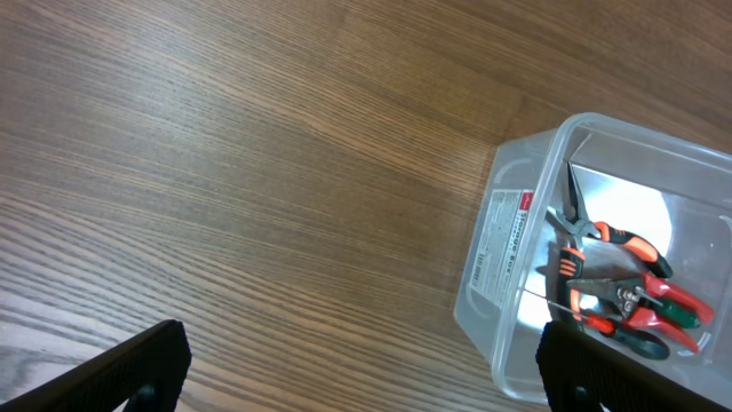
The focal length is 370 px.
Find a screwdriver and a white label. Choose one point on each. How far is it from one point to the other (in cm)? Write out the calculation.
Screwdriver: at (646, 345), depth ≈ 33.6 cm
White label: at (509, 205), depth ≈ 26.4 cm
Offset across the image ≈ 20.1 cm
Depth offset = 33.6 − 26.4 = 7.2 cm
Total distance = √(offset across the image² + depth offset²) = √(20.1² + 7.2²) = 21.4 cm
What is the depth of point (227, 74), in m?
0.281
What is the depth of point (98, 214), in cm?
27.5
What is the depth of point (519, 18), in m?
0.313
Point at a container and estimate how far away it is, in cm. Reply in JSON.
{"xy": [654, 179], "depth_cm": 34.6}
